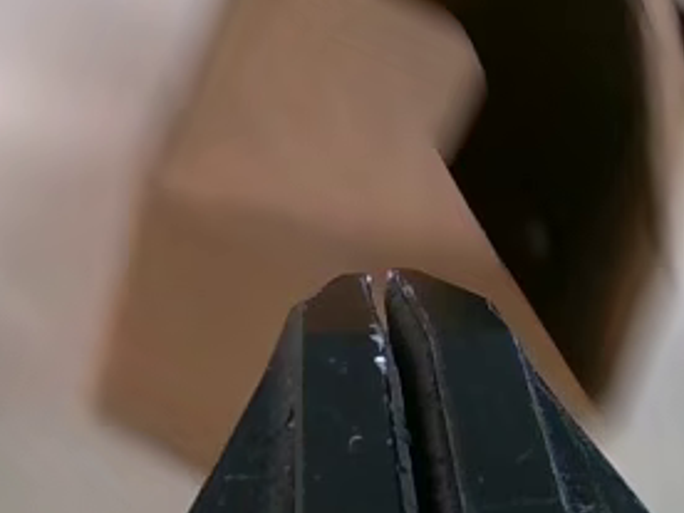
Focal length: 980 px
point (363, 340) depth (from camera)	75 mm
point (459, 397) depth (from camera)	68 mm
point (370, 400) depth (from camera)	69 mm
